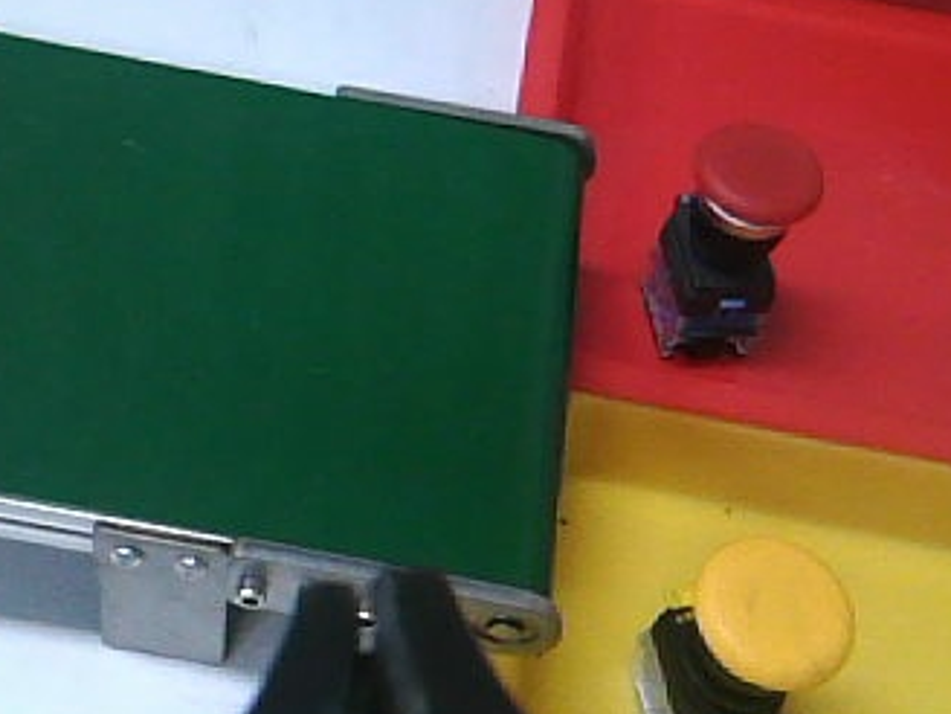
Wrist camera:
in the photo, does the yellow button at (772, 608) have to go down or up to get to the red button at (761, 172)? up
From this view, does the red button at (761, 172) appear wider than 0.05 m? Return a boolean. False
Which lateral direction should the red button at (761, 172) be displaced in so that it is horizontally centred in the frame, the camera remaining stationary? left
